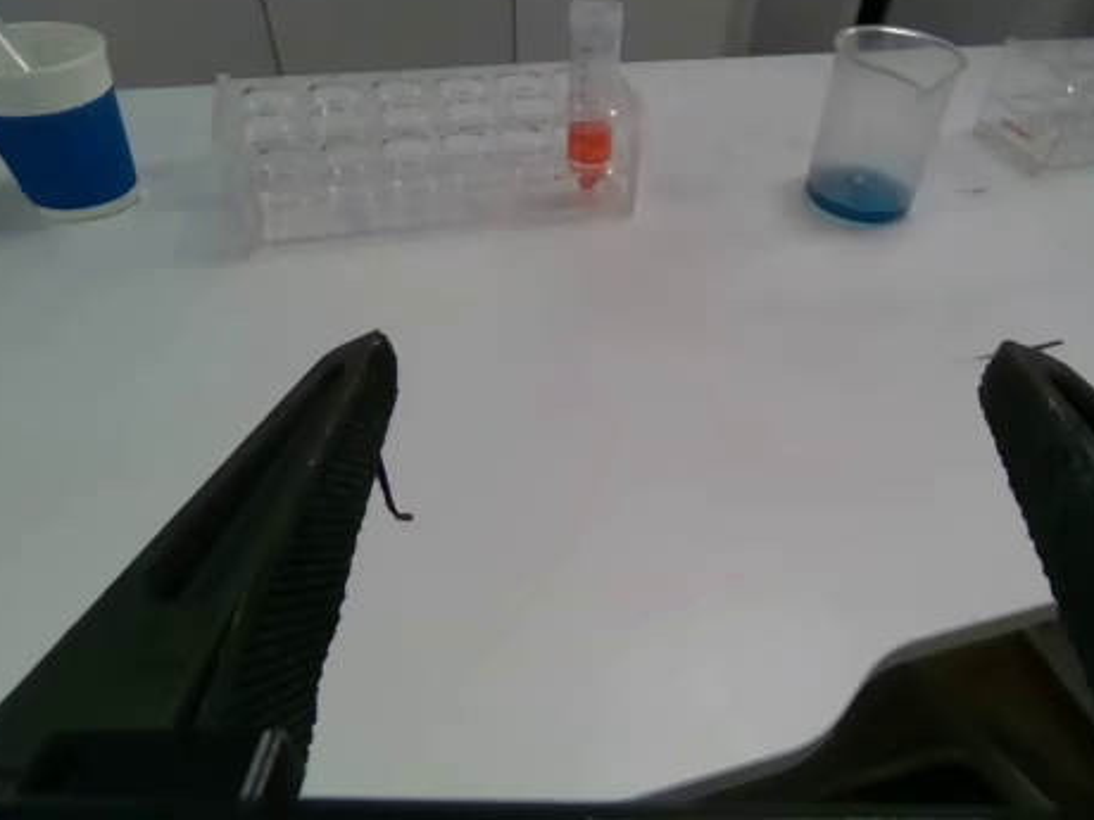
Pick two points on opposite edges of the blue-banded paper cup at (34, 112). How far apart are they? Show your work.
True span ≈ 10.8 cm
Endpoints: (12, 23), (60, 217)
Span in pixels = sqrt((60 - 12)^2 + (217 - 23)^2) = 200 px
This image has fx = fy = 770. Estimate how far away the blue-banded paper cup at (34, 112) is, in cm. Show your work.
Depth = focal length * true span / span in pixels = 770 * 10.8 / 200 = 41.6 cm
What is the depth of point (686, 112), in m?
0.608
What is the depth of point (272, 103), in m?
0.432
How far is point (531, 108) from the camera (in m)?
0.454
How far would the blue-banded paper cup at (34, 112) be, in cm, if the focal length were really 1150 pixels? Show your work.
Depth = focal length * true span / span in pixels = 1150 * 10.8 / 200 = 62.1 cm
